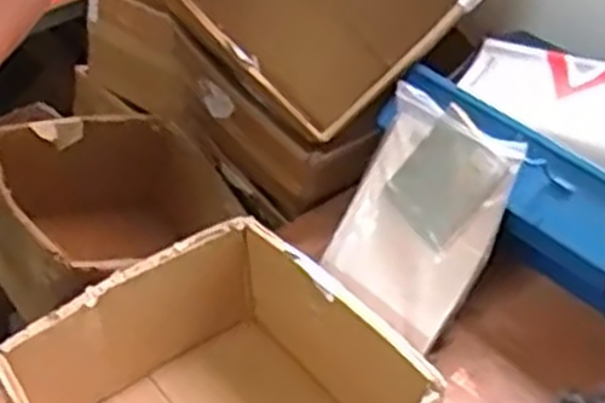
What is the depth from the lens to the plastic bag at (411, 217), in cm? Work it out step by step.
Edges: (462, 110), (374, 312)
Actual size across the view ~ 26.0 cm
Size in pixels = sqrt((462 - 374)**2 + (312 - 110)**2) = 220 px
Focal length ~ 910 px
Depth = focal length * actual size / size in pixels = 910 * 26.0 / 220 = 107.5 cm
